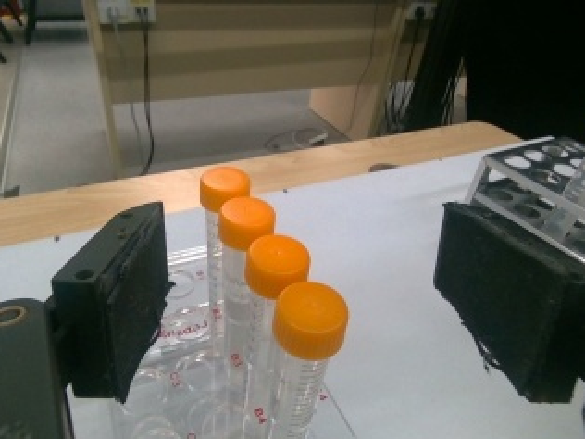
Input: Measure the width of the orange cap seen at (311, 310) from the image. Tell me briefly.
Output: Close to 0.020 metres.
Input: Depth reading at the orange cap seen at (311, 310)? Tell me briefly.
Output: Roughly 0.113 metres from the viewpoint.
